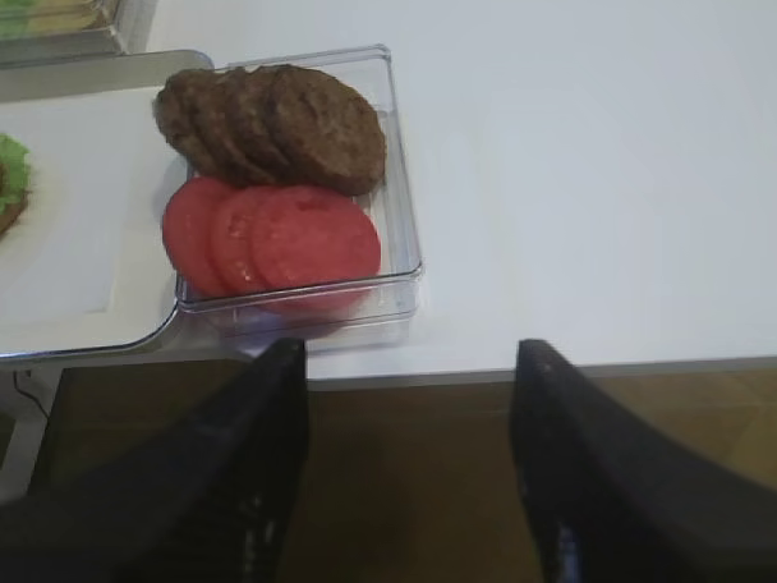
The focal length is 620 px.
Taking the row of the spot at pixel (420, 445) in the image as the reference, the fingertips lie above it.
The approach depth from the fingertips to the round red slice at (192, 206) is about 9.0 inches.
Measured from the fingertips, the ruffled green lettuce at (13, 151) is 16.8 inches away.
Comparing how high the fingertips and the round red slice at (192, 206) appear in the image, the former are lower.
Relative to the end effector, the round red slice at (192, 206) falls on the left.
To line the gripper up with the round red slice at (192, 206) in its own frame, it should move 4.7 inches left and 1.3 inches down.
